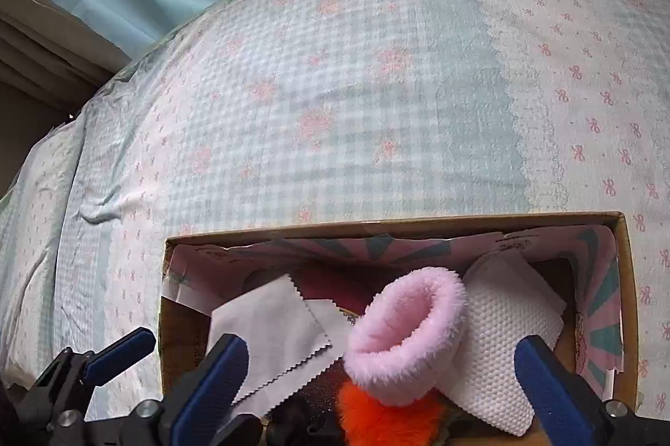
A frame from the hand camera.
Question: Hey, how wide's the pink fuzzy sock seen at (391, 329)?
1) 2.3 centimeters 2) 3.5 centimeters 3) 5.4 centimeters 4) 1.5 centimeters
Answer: 3

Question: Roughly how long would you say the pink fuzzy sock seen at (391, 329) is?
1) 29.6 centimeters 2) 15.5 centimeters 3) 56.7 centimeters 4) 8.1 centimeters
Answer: 4

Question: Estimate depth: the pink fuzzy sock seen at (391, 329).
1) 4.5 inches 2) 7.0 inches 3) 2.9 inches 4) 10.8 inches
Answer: 2

